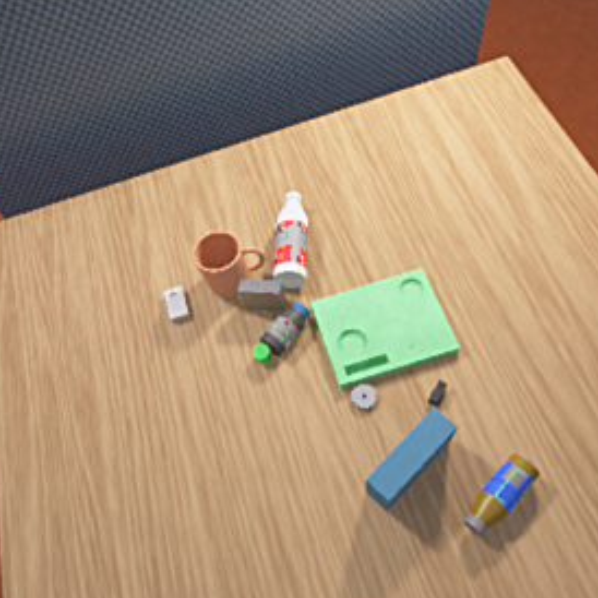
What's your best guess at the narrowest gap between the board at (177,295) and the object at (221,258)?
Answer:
5cm
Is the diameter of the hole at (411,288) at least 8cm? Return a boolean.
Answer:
false
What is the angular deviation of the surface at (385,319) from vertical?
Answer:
90°
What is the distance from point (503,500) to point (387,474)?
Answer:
16cm
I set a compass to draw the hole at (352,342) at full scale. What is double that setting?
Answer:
5cm
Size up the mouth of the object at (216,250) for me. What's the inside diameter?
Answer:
8cm
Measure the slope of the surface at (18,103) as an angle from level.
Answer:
90°
